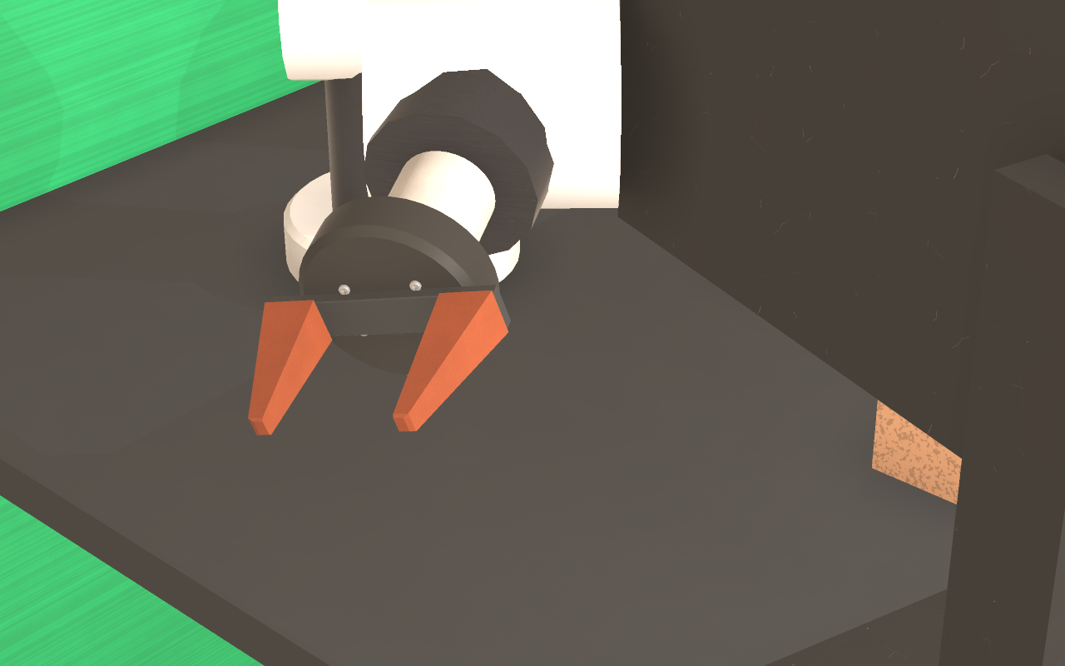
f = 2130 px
depth of the spot at pixel (65, 664)
Options: 647.6 centimeters | 316.0 centimeters | 154.2 centimeters
154.2 centimeters
Guess how far the spot at pixel (284, 61) is from the lens.
Options: 118.7 centimeters | 75.9 centimeters
118.7 centimeters
Let me know the depth of the spot at pixel (426, 598).
Options: 199.1 centimeters | 279.8 centimeters | 100.8 centimeters | 141.7 centimeters
100.8 centimeters
Depth of the spot at pixel (99, 659) from the viewer?
Options: 74.3 centimeters | 156.7 centimeters
156.7 centimeters
Please tell me the depth of the spot at pixel (332, 207) as seen from the camera.
Options: 51.7 centimeters | 127.3 centimeters | 81.1 centimeters
127.3 centimeters
What is the depth value of the spot at pixel (621, 142)?
Options: 200.7 centimeters | 103.5 centimeters
103.5 centimeters
Tell me the distance between the camera and the spot at pixel (790, 317).
Options: 95.0 centimeters | 155.5 centimeters | 254.7 centimeters
95.0 centimeters
I need the actual distance from the spot at pixel (99, 659) to the spot at pixel (65, 664), not the on-screen one.
Options: 1.1 centimeters | 5.4 centimeters | 3.2 centimeters | 1.9 centimeters
3.2 centimeters
